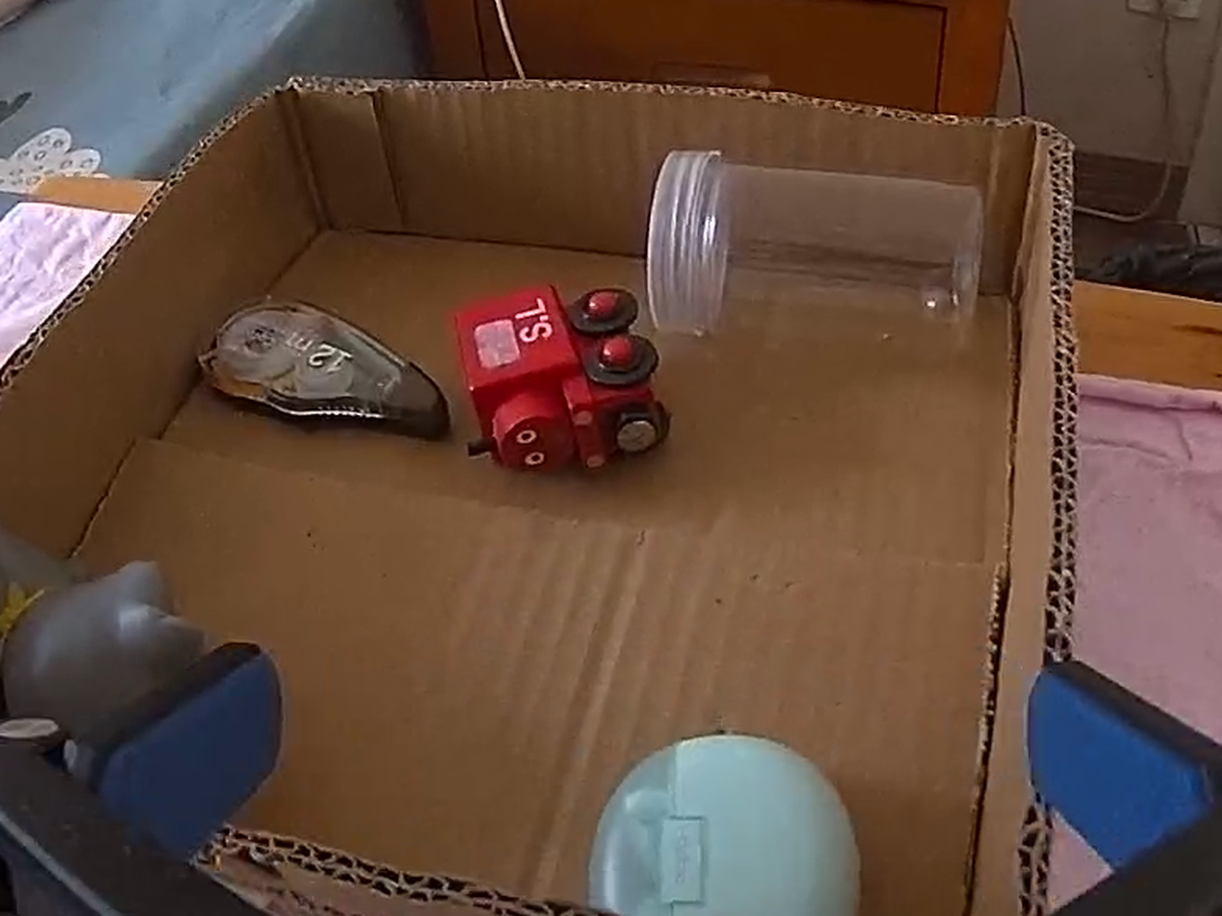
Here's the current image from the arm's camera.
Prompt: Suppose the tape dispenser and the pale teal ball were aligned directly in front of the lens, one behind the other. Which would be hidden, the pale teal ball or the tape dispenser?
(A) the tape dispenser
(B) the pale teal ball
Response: (A)

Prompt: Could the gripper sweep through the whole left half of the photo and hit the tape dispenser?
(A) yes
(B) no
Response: (A)

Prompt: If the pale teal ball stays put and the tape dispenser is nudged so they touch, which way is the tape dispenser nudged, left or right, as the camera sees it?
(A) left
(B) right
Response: (B)

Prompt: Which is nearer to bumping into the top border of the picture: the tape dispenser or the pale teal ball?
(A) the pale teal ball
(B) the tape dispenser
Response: (B)

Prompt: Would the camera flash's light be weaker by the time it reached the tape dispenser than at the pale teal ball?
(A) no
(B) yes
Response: (B)

